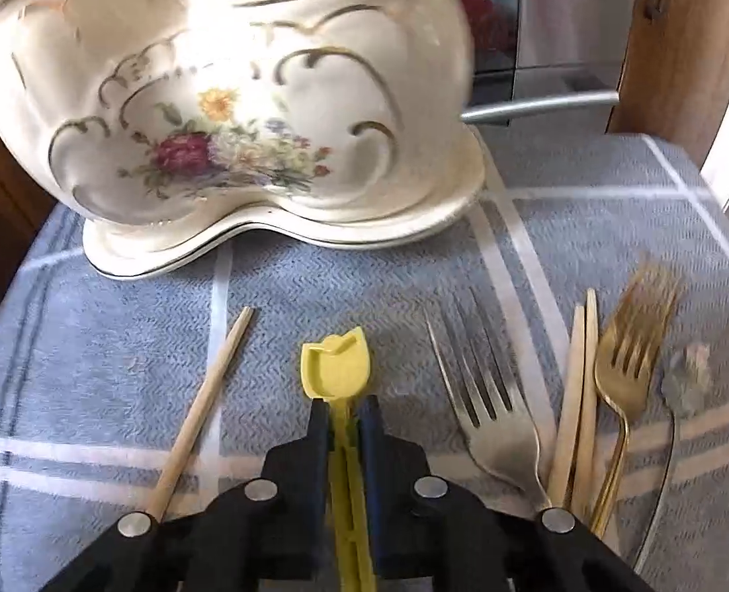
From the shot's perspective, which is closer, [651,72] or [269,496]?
[269,496]

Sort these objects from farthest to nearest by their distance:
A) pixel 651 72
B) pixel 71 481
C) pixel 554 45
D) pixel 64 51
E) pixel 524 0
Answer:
pixel 651 72 > pixel 554 45 > pixel 524 0 > pixel 71 481 > pixel 64 51

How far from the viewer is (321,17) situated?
3.13 inches

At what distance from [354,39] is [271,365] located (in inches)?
4.26

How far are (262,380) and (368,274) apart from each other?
57 millimetres

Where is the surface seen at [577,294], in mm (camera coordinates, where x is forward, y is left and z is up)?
(143, -83, 1)

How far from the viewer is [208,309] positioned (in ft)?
0.517

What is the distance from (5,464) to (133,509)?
0.283 feet

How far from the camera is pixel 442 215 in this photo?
0.140 meters

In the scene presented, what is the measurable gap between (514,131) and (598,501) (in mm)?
182

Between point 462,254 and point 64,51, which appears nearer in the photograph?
point 64,51

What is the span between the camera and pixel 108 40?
0.078m

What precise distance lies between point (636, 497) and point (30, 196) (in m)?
0.523

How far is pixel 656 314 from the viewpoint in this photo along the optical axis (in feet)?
0.422

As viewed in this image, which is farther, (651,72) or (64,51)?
(651,72)

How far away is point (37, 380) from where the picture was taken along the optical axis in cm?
14.6

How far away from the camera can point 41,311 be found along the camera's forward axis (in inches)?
6.68

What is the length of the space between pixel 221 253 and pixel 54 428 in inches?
4.38

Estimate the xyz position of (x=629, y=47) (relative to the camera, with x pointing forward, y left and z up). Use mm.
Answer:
(395, -371, 346)

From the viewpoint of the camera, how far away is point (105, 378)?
0.472ft

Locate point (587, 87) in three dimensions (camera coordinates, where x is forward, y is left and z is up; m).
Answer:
(0.443, -0.307, 0.286)

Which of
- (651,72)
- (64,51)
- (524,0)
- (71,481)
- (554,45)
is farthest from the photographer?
(651,72)

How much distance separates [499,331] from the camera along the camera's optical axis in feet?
0.456
